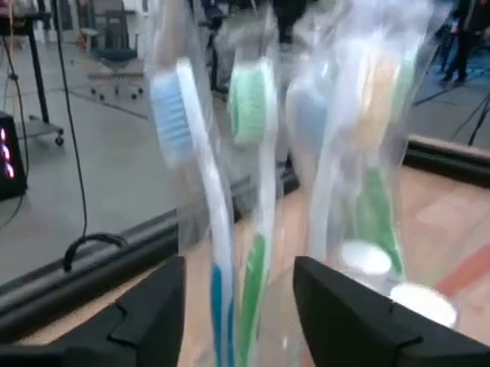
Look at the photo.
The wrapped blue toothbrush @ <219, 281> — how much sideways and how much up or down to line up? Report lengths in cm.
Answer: left: 0.6 centimeters, down: 0.6 centimeters
